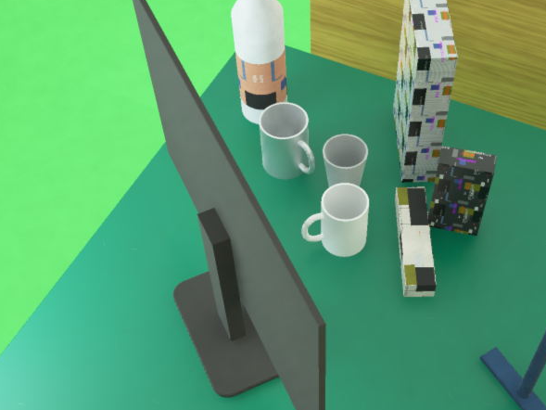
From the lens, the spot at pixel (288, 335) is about 0.9 m away.
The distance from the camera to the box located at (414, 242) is 1.3 m.
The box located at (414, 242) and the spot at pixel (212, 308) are 0.3 m apart.
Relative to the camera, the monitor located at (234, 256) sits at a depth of 1.1 m.
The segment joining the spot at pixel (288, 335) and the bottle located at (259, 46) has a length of 0.6 m.
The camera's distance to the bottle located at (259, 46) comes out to 1.4 m.
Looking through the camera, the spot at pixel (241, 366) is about 1.2 m away.
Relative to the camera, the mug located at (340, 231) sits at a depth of 1.3 m.
